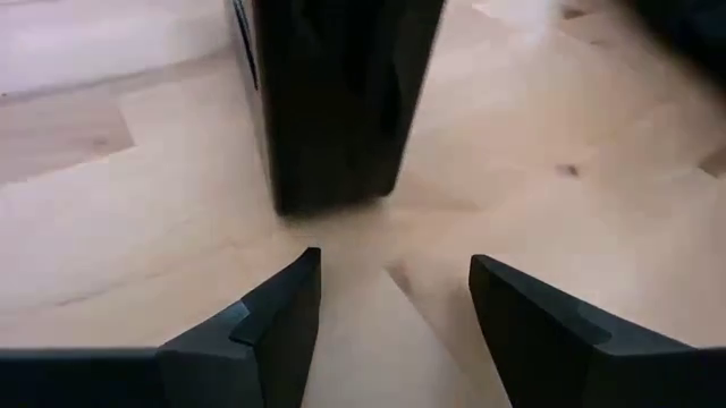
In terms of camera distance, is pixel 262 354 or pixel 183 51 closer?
pixel 262 354

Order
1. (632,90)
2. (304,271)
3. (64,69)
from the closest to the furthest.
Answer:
(304,271) < (64,69) < (632,90)

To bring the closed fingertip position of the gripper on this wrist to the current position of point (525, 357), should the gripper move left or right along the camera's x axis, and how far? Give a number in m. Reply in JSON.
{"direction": "right", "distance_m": 0.024}

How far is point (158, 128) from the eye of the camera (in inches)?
5.45

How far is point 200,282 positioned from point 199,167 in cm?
4.5

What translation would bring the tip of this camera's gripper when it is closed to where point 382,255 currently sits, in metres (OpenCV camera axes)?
(-0.005, -0.004, 0.009)

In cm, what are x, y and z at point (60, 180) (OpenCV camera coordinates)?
(-10.0, -0.9, 11.9)

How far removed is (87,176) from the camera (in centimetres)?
12.2

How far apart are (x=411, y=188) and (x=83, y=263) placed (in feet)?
0.346

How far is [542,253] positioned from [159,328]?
0.395 feet

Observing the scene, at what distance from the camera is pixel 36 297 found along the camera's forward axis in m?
0.097

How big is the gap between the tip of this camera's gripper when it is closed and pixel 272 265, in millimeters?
38

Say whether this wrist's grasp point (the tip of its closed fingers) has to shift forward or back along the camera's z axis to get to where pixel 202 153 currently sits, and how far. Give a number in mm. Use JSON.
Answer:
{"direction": "forward", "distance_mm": 24}

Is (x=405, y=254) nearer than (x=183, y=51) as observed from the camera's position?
Yes

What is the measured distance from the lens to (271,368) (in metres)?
0.065

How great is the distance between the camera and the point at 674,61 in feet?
0.725

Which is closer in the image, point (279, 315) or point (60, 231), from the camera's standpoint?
point (279, 315)

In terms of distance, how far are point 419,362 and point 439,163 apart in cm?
7.7

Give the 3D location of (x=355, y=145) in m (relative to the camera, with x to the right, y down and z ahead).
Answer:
(-0.003, -0.018, 0.105)

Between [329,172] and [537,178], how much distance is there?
0.290ft

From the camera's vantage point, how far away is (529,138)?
16.1 cm

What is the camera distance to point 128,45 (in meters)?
0.166

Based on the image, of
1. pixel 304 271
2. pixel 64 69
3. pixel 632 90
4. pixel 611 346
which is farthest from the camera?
pixel 632 90

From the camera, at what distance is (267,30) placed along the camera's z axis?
0.246 feet

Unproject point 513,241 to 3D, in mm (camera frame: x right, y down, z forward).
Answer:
(51, 12, 127)

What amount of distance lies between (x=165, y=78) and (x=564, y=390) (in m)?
0.175

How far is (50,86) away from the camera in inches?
5.66
